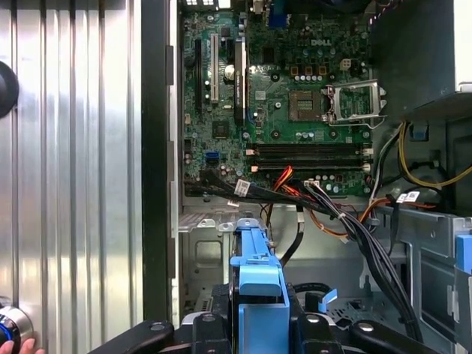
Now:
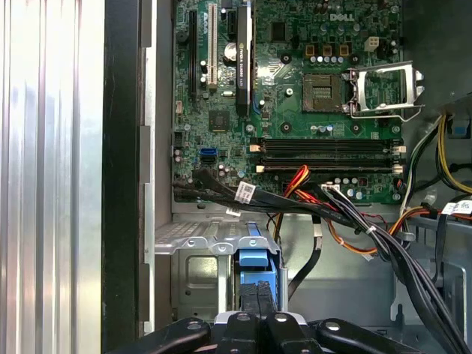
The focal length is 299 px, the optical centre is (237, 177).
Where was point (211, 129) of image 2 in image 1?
[214, 136]
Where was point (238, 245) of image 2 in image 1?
[237, 224]
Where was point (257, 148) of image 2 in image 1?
[252, 152]
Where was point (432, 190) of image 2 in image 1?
[397, 184]
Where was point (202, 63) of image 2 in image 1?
[206, 82]
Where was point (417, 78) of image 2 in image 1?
[381, 93]
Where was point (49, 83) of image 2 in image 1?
[78, 99]
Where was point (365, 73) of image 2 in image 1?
[339, 88]
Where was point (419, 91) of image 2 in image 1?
[382, 104]
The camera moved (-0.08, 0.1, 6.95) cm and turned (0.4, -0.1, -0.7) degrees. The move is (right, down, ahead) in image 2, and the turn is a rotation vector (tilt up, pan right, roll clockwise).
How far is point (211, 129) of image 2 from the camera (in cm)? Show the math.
In image 1: (214, 136)
Lens distortion: small
Corrected for the turn = (214, 136) rotated by (-0.4, 0.1, 0.7) degrees = (215, 138)
Disparity in y = 138 - 129 = 9 px, too small to triangulate
Depth: about 31.6 cm
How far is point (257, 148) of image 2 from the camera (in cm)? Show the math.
In image 1: (252, 152)
Lens distortion: small
Corrected for the turn = (252, 152) rotated by (-0.4, 0.1, 0.7) degrees = (253, 154)
Disparity in y = 154 - 148 = 6 px, too small to triangulate
Depth: about 29.9 cm
